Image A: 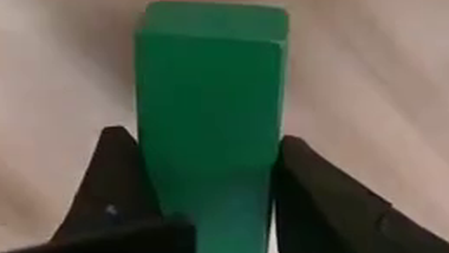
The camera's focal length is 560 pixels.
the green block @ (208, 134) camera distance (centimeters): 9.6
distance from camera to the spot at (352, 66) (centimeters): 12.1
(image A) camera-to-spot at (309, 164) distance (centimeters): 9.3
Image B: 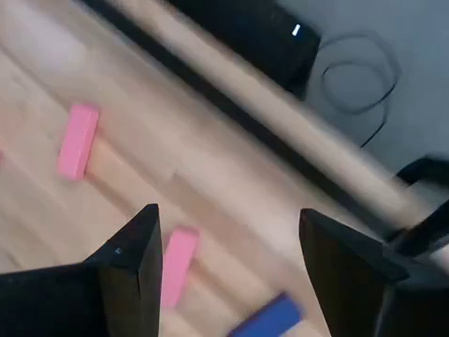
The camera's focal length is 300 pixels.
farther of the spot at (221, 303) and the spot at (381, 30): spot at (381, 30)
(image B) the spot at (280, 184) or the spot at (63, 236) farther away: spot at (63, 236)
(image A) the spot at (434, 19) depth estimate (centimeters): 11.3
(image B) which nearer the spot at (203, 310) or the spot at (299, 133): spot at (299, 133)
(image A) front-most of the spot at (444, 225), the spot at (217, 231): spot at (217, 231)
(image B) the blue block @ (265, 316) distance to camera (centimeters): 27.5
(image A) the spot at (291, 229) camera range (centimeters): 9.3
